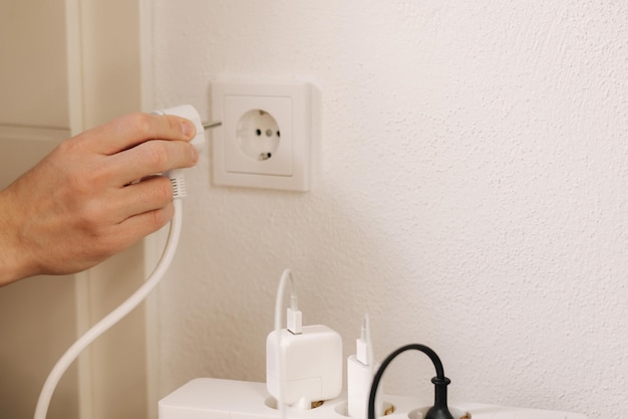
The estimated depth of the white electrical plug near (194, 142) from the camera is 95 cm.
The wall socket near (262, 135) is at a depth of 101 cm.
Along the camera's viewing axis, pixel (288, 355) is 91 cm out.
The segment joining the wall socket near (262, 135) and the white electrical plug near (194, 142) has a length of 8 cm.
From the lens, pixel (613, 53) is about 90 cm away.
